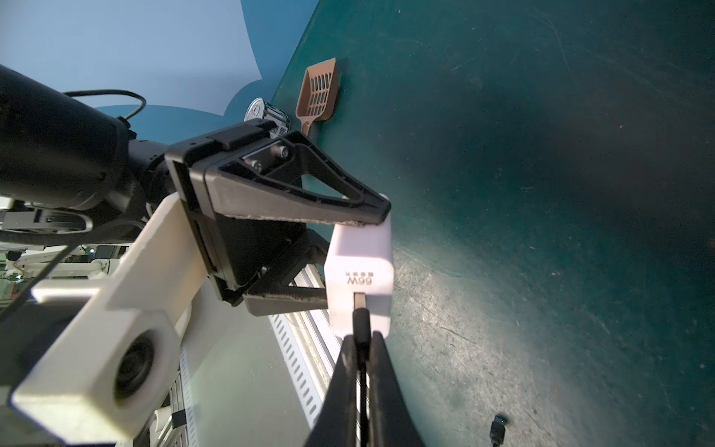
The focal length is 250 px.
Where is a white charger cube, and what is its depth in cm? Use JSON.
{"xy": [358, 263], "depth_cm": 10.1}
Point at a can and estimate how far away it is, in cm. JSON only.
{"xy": [261, 109], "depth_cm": 48.4}
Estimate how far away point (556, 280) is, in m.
0.214
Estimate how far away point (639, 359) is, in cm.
17.8
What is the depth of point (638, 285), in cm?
18.4
